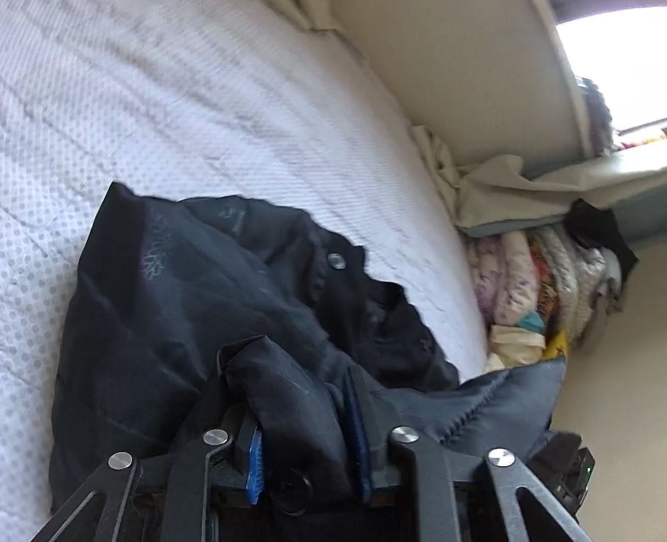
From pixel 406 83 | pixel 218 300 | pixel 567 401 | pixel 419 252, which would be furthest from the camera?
pixel 567 401

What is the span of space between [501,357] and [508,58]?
799mm

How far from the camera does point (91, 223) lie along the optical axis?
15.3 cm

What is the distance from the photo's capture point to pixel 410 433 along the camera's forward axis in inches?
2.90

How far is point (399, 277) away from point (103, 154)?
39.8 centimetres

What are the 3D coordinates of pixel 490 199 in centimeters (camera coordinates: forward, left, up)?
(84.2, -45.9, 21.4)

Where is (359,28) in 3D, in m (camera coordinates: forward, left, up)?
(0.625, -0.078, 0.603)

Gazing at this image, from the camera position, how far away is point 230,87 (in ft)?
0.94

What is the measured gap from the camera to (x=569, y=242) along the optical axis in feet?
2.49

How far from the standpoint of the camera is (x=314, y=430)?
0.251 ft

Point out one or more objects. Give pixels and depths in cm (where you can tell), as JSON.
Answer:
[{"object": "round snap button", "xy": [335, 261], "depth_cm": 28.1}, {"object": "white quilted bed cover", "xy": [59, 114]}, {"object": "black padded jacket", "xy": [173, 306], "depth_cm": 12.0}, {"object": "window ledge", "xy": [629, 171]}]

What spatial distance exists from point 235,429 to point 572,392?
1.31 m

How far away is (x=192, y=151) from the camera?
0.775 feet

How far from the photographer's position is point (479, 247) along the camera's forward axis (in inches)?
34.76

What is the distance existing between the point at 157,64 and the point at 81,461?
1.024 feet

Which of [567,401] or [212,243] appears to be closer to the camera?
[212,243]

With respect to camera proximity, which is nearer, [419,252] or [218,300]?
[218,300]

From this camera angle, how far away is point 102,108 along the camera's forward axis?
172 millimetres
